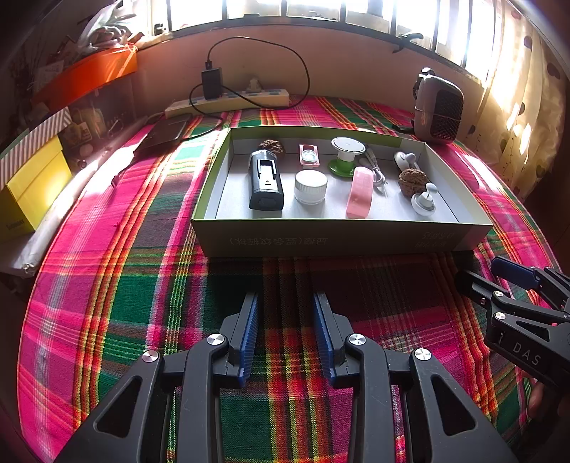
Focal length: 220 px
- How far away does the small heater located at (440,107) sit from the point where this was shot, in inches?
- Around 10.0 inches.
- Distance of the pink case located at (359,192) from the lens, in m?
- I'd say 0.161 metres.
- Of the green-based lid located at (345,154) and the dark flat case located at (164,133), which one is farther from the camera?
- The more distant is the dark flat case.
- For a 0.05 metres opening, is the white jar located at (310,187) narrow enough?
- Yes.
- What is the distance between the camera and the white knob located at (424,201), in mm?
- About 168 millimetres from the camera.
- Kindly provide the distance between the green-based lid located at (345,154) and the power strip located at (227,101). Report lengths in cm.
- roughly 30.0 centimetres
